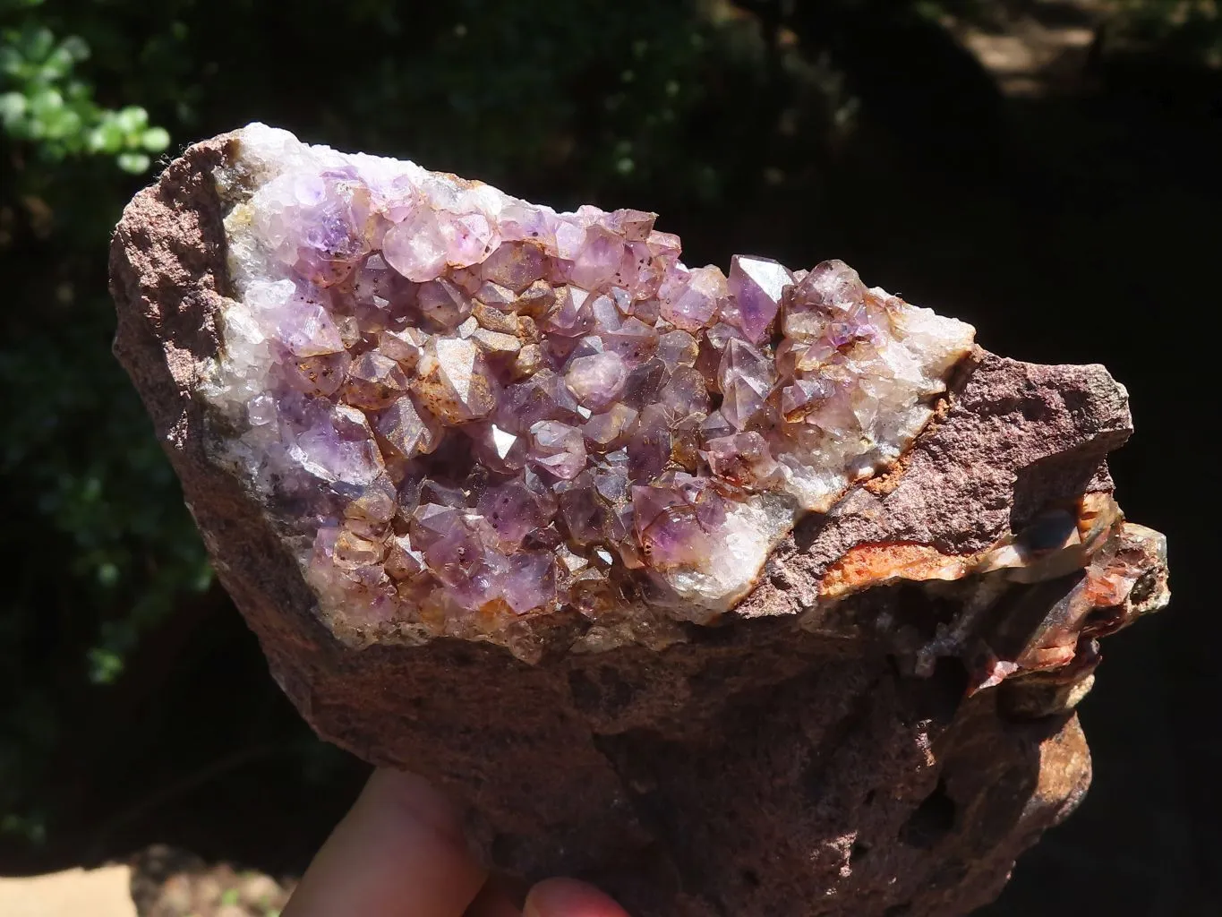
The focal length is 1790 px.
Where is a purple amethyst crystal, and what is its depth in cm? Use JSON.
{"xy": [534, 394], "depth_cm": 26.9}
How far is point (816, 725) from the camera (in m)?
0.292
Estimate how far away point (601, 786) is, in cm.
31.6
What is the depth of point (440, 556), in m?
0.267
